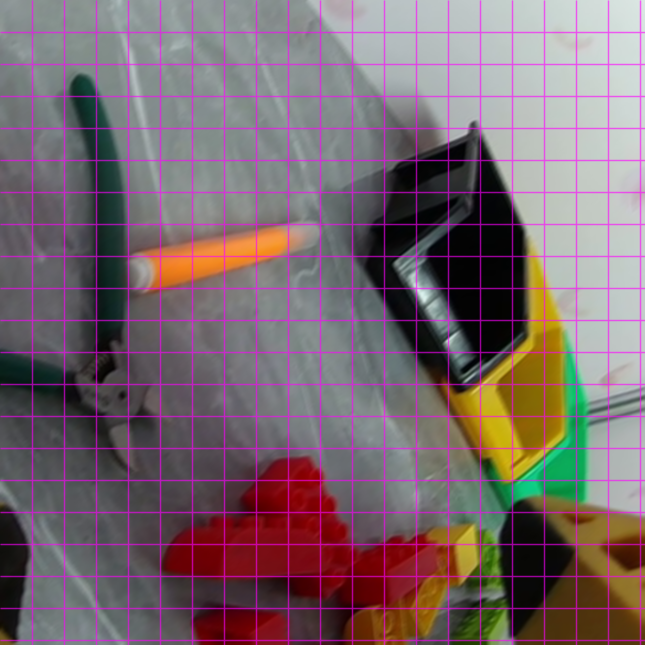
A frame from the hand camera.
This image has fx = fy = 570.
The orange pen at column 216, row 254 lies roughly 162 millimeters from the fingertips.
